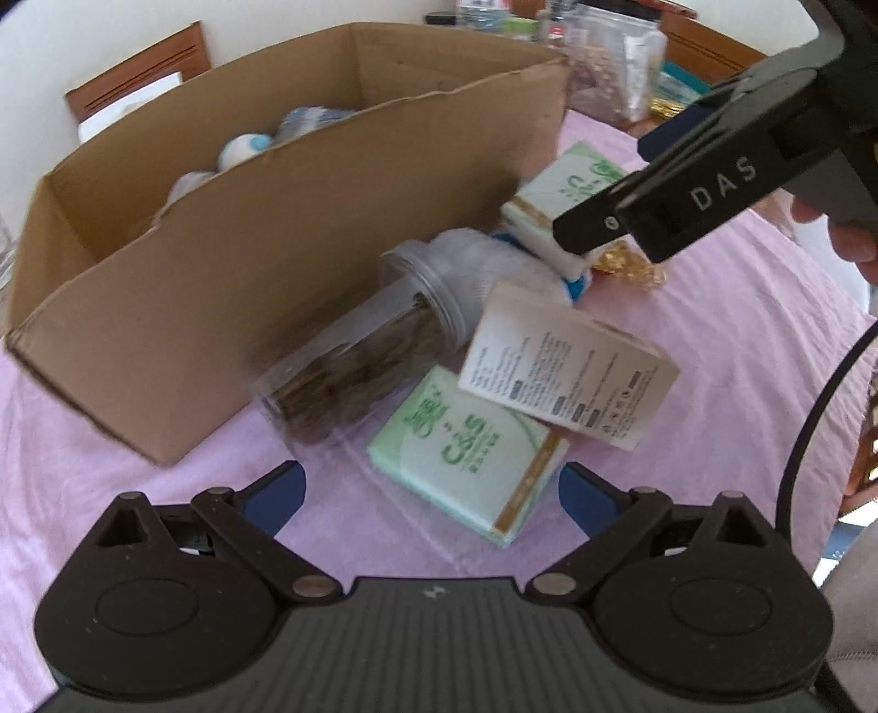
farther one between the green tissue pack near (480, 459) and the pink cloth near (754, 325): The pink cloth.
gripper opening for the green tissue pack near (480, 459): 5.9 centimetres.
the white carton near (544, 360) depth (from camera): 13.7 centimetres.
